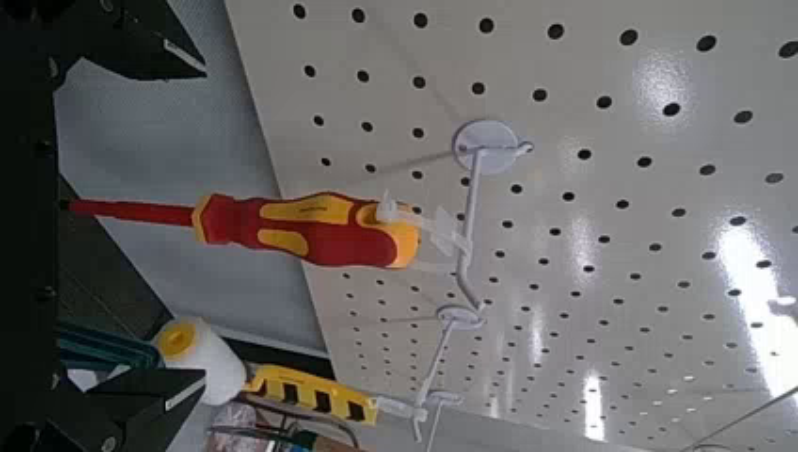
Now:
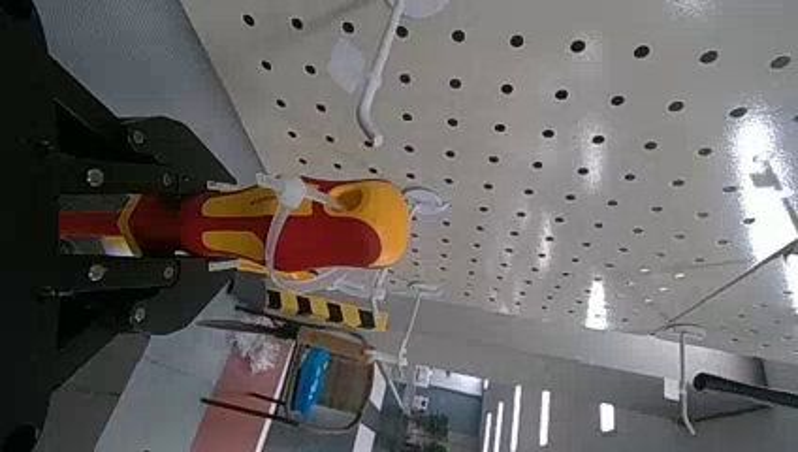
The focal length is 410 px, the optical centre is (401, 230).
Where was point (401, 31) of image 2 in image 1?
[465, 180]
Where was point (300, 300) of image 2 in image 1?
[287, 387]
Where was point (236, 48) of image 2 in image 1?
[307, 182]
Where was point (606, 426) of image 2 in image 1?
out of view
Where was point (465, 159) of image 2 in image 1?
[506, 284]
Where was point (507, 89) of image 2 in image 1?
[554, 231]
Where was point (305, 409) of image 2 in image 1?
out of view
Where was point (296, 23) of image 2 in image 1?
[369, 168]
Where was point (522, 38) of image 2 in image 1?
[572, 195]
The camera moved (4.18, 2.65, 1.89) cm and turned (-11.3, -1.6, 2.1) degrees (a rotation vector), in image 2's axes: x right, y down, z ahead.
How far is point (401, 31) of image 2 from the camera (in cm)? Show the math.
Same point in image 1: (465, 180)
Lens distortion: small
With the camera's turn undone = (465, 180) rotated by (11.3, 1.6, -2.1) degrees = (477, 92)
Parallax in x = 477 - 401 = 76 px
Pixels from centre = 477 - 401 = 76 px
Depth = (focal length * move right - pixels from centre * move ahead) / parallax = (410 * 4.18 - 76 * 1.89) / 76 = (1713.8 - 143.64) / 76 = 1570.16 / 76 = 20.7 cm
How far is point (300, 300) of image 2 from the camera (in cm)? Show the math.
Same point in image 1: (287, 387)
Lens distortion: small
With the camera's turn undone = (287, 387) rotated by (11.3, 1.6, -2.1) degrees = (309, 303)
Parallax in x = 309 - 300 = 9 px, too small to triangulate
Depth by eye ≈ 221.7 cm
